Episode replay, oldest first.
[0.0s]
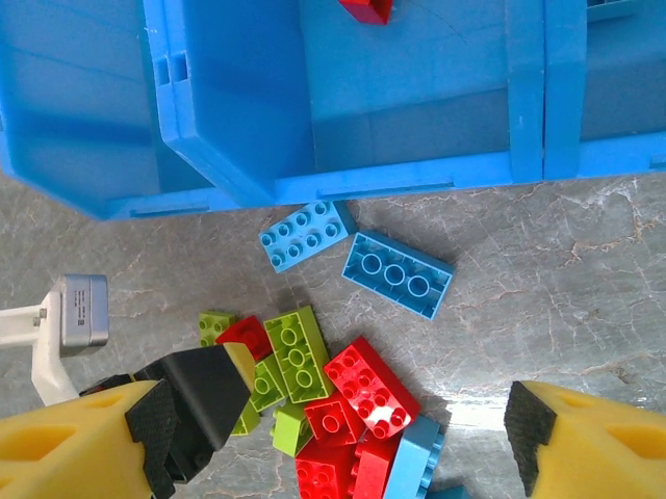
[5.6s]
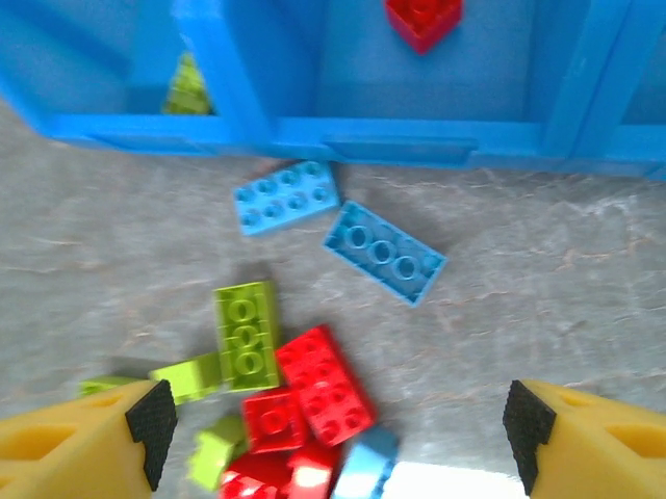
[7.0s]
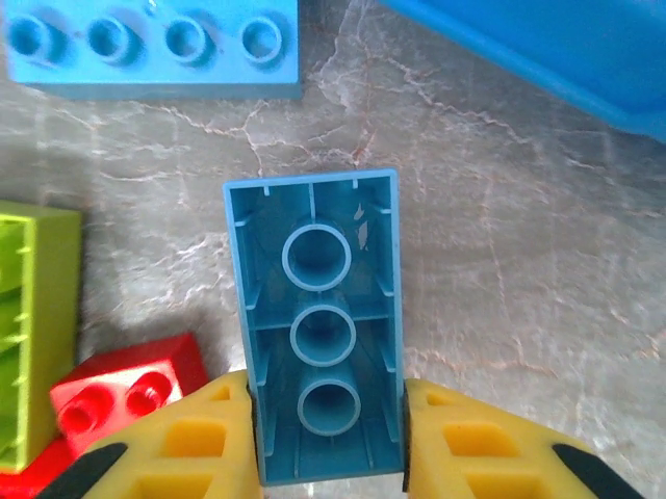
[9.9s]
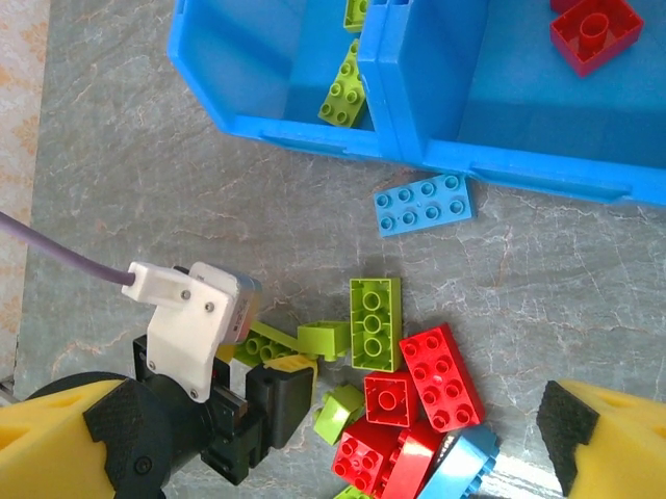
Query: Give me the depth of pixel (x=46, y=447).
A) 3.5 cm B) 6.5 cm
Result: B)
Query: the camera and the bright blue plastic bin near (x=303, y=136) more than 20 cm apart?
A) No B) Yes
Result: B)
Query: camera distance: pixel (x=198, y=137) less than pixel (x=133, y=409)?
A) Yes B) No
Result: B)
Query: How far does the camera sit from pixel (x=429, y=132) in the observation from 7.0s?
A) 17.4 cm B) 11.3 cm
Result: B)
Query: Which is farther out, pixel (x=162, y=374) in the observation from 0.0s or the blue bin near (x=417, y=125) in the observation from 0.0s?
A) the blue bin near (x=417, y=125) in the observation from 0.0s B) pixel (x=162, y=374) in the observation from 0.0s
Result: A)
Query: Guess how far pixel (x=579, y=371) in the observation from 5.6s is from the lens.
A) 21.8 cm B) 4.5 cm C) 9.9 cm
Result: A)
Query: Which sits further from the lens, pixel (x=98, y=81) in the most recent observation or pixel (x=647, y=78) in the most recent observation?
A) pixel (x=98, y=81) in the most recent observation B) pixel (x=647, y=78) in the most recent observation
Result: A)
